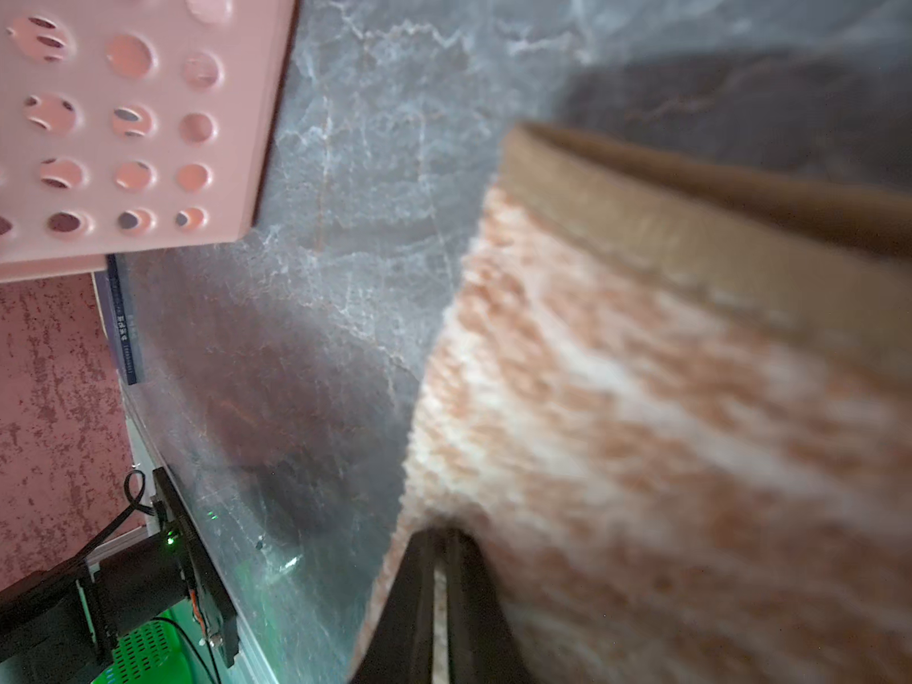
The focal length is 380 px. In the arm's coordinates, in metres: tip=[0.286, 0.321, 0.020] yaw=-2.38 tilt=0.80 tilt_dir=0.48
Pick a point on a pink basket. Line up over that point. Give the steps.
Pink basket: pixel (82, 119)
Going straight down, the gripper lands at: (465, 533)
Gap right in the image: about -0.084 m
Gap up in the image: about 0.097 m
Image right, in the arm's axes = (cos(yaw), sin(yaw)) = (cos(-2.38), sin(-2.38)) = (-0.724, -0.690)
Image up, in the arm's axes = (-sin(yaw), cos(yaw)) = (0.690, -0.724)
Move = gap right * image right + gap up * image up = -0.084 * (-0.724, -0.690) + 0.097 * (0.690, -0.724) = (0.128, -0.012) m
Target = tip + move = (0.286, 0.321) + (0.128, -0.012) = (0.414, 0.309) m
Distance to move = sqrt(0.128^2 + (-0.012)^2) = 0.129 m
Lined up before moving (within 0.02 m)? 0.129 >= 0.02, so no
